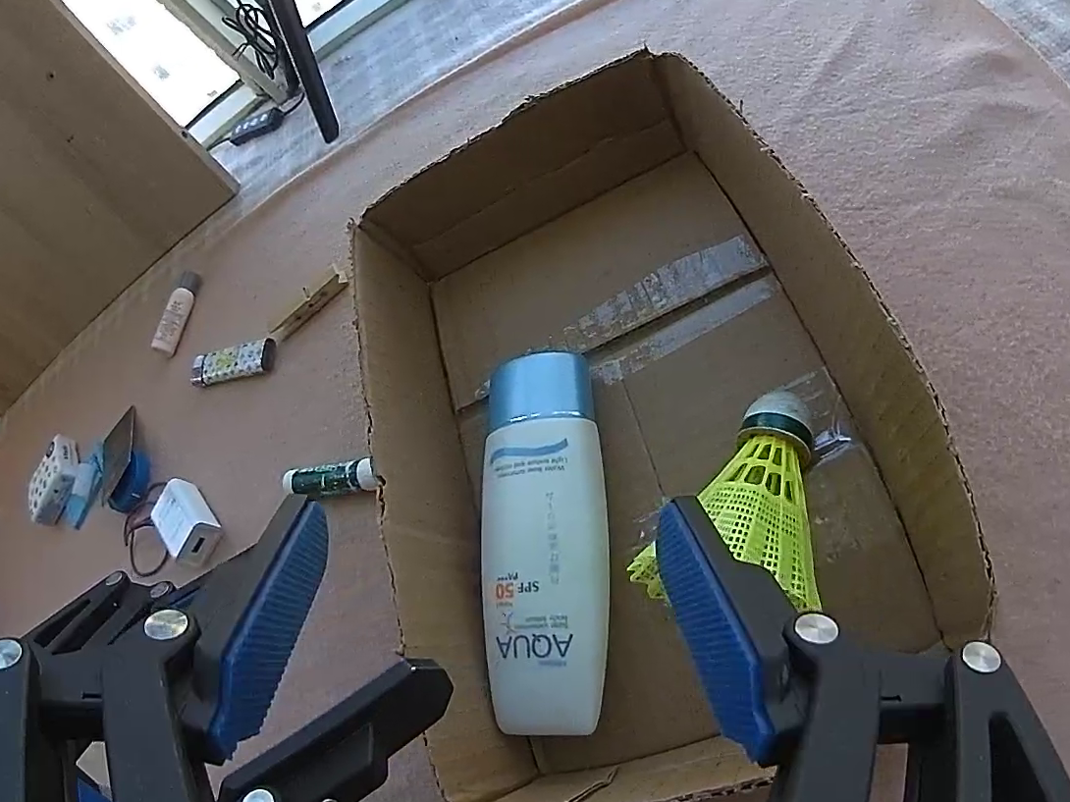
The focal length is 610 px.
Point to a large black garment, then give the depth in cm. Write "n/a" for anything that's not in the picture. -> n/a
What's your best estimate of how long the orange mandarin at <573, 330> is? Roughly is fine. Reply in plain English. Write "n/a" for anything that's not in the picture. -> n/a
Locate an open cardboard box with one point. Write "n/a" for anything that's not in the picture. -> <389, 354>
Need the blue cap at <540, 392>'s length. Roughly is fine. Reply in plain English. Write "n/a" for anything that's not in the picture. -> Around 4 cm long.
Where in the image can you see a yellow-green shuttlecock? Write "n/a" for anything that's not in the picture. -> <767, 502>
